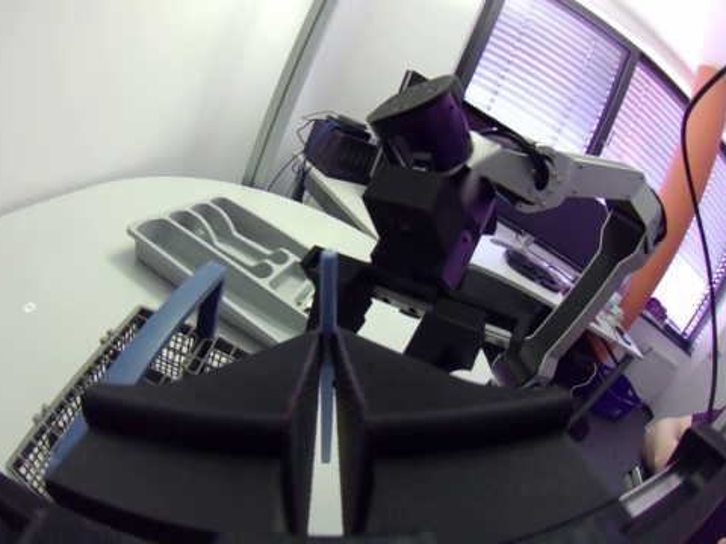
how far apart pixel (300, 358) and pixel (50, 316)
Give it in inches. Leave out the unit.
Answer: 18.2
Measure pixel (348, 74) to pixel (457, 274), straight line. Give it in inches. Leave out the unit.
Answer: 85.4
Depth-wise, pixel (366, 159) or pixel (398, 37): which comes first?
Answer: pixel (366, 159)
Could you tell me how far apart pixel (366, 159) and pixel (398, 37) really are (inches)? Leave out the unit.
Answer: 43.5
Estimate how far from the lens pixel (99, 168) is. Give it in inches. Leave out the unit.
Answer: 23.7
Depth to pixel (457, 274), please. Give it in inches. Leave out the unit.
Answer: 8.5
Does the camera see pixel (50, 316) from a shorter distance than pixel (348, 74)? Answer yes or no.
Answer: Yes
